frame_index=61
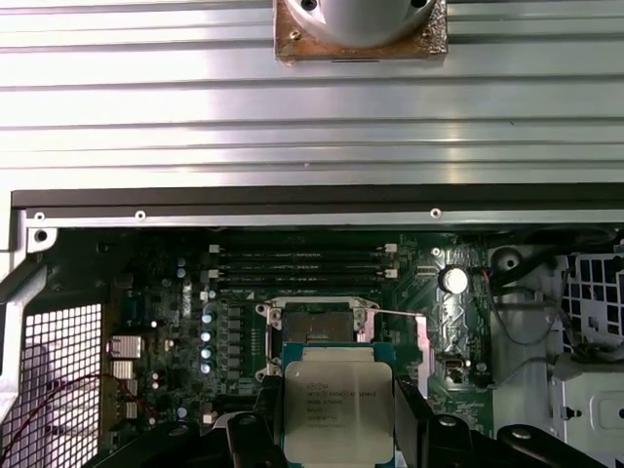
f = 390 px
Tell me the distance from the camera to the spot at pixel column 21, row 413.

Its depth is about 0.21 m.

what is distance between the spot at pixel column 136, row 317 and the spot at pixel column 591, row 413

The distance is about 0.33 m.

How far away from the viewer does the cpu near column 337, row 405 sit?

Its depth is about 0.15 m.

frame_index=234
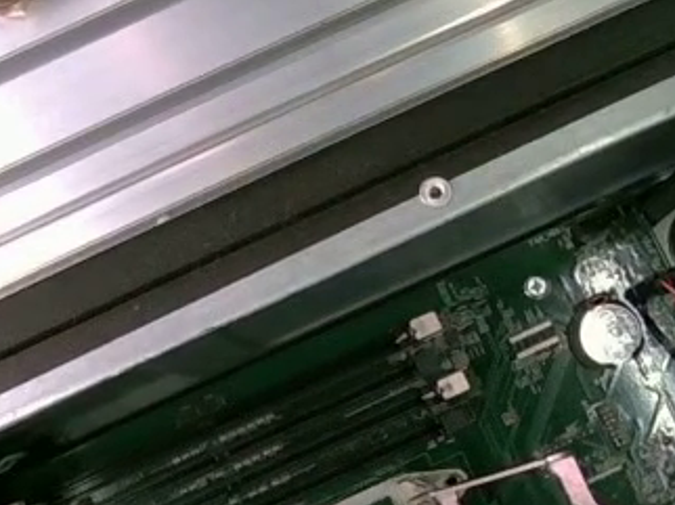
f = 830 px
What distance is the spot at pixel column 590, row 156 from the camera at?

0.13 m or so.

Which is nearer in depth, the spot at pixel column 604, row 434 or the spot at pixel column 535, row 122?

Should be the spot at pixel column 535, row 122.

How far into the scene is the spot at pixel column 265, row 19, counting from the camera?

Estimated at 0.32 m.

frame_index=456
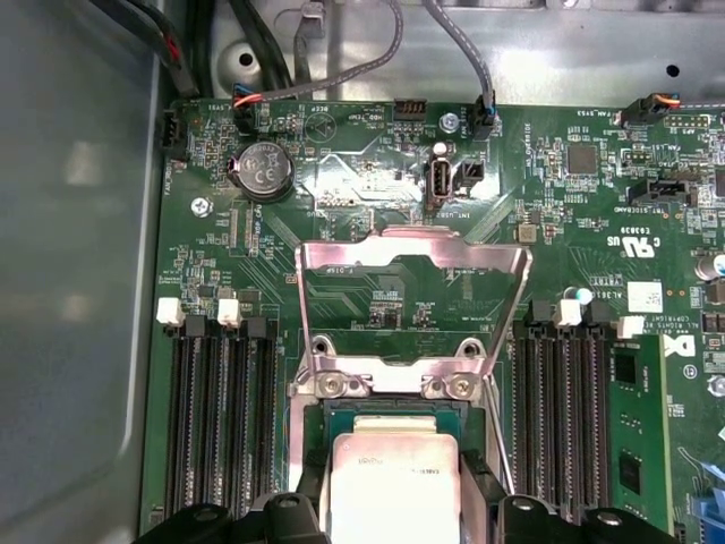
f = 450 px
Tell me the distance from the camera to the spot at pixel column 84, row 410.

Close to 0.13 m.

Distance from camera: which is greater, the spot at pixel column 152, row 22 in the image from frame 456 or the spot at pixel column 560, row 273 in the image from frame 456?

Probably the spot at pixel column 560, row 273 in the image from frame 456.

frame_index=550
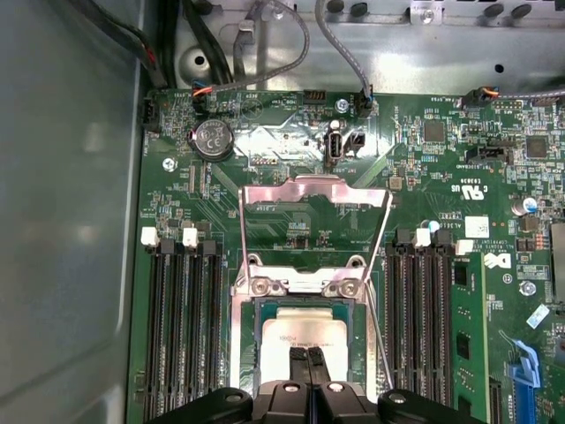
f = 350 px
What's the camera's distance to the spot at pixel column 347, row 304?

The depth is 0.18 m.

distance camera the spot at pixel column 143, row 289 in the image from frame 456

Somewhere near 0.16 m.

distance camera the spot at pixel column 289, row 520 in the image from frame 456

The camera is 0.10 m from the spot at pixel column 289, row 520 in the image from frame 456.

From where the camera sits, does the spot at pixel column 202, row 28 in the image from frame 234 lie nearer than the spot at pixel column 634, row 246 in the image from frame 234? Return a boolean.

False

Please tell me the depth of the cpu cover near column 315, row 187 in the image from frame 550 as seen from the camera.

About 0.13 m from the camera.

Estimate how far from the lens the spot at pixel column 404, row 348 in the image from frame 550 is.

It's 0.18 m away.

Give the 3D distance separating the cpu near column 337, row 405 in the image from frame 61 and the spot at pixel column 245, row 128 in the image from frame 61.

Estimated: 0.28 m.

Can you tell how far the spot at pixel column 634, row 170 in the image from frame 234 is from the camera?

Roughly 0.26 m from the viewpoint.

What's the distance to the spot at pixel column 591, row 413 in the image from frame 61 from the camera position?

0.23 m from the camera.

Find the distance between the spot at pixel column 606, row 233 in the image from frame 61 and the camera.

Its depth is about 0.26 m.

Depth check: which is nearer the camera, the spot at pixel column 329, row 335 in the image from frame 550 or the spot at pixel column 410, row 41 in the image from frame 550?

The spot at pixel column 329, row 335 in the image from frame 550 is nearer.

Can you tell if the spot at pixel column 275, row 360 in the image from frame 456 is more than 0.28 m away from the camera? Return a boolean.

False

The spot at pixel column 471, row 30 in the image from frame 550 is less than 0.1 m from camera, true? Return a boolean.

False

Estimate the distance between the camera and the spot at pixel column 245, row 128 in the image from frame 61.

Around 0.36 m.

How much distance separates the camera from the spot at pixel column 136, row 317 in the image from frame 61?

Close to 0.32 m.

